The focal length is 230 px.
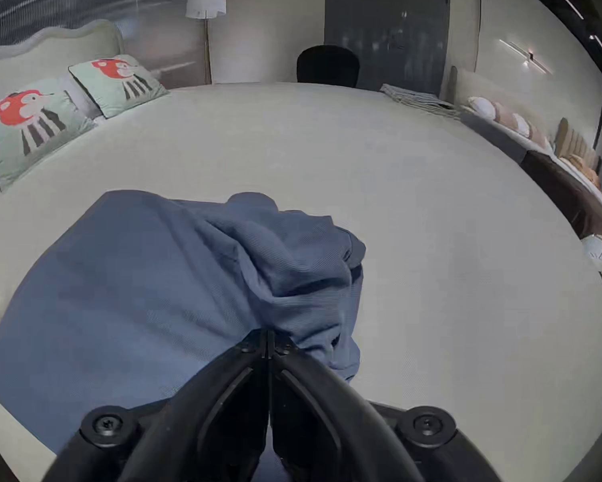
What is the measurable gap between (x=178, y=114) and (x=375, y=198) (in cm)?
55.2

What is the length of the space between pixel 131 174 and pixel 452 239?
39.3 cm

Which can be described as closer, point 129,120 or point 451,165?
point 451,165

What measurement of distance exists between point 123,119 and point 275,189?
725 mm

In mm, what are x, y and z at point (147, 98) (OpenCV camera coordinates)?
(-696, -671, 754)

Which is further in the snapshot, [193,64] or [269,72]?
[269,72]

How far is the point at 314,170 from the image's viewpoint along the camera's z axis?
0.258m

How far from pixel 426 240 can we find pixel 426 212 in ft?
0.153

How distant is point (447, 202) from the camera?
0.779 feet

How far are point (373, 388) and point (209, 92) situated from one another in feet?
3.409

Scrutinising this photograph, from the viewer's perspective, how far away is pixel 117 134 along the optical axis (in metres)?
0.398

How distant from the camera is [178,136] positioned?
34.6cm

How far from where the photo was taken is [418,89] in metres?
2.099

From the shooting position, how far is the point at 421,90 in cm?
209.8

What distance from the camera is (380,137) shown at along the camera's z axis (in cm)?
37.9

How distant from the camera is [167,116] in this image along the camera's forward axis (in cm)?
47.8

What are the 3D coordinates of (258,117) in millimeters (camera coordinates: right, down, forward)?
(-84, -258, 425)

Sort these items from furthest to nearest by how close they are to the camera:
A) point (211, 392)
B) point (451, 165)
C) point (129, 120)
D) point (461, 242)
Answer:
point (129, 120), point (451, 165), point (461, 242), point (211, 392)

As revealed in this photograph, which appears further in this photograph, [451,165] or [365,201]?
[451,165]

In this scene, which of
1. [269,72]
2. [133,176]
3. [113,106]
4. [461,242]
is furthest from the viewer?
[269,72]

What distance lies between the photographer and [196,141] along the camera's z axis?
1.058 ft

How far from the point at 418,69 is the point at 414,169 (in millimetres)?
2759

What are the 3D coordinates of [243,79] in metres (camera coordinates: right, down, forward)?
(-0.620, -1.874, 2.135)
